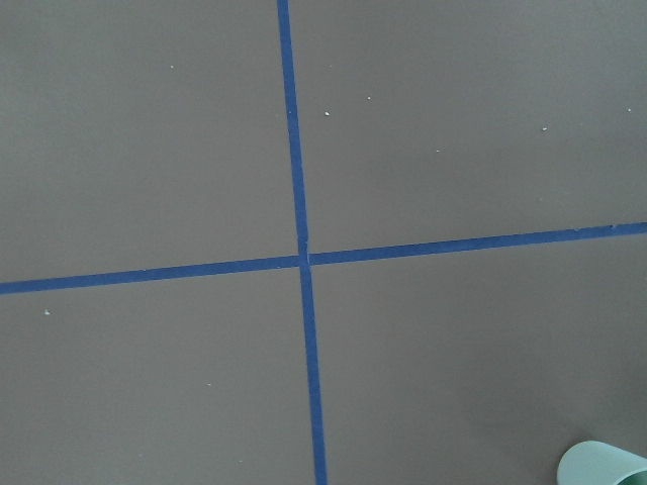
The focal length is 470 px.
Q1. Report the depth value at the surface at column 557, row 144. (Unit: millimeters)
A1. 408mm.

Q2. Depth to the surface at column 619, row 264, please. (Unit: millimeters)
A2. 401mm.

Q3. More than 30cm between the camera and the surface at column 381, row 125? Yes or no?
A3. Yes.

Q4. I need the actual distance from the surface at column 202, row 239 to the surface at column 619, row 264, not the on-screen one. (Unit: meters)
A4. 0.358m.

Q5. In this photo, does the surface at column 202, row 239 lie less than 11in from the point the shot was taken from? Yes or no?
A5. No.

